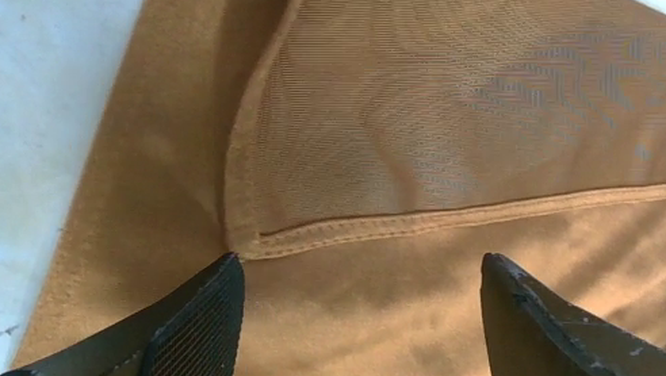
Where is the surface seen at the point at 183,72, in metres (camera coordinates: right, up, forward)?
(-0.035, 0.027, 0.139)

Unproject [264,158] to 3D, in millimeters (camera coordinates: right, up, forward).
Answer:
(-18, 8, 156)

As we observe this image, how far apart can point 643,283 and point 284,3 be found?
216mm

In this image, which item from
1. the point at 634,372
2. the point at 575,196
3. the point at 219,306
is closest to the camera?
the point at 634,372

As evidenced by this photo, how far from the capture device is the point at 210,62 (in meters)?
0.141

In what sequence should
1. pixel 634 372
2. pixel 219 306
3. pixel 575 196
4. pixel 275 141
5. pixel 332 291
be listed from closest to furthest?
pixel 634 372, pixel 219 306, pixel 275 141, pixel 332 291, pixel 575 196

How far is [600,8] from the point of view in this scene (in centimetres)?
19.6

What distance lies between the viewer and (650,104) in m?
0.226

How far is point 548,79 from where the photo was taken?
0.195m

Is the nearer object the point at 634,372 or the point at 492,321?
the point at 634,372

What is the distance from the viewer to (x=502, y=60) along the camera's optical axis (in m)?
0.183

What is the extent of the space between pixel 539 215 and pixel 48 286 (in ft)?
0.531

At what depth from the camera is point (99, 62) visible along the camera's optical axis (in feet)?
0.427

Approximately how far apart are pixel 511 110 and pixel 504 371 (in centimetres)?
9.8

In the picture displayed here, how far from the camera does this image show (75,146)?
133 millimetres

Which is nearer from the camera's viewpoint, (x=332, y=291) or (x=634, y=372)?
(x=634, y=372)

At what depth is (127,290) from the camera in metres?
0.149

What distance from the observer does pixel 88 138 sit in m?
0.134

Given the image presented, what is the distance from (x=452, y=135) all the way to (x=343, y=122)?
0.040 m

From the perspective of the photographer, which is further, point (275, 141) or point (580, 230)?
point (580, 230)

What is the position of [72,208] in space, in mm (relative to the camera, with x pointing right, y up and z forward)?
(-60, -5, 137)

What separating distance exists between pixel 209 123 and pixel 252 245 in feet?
0.119

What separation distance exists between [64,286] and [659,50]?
219mm
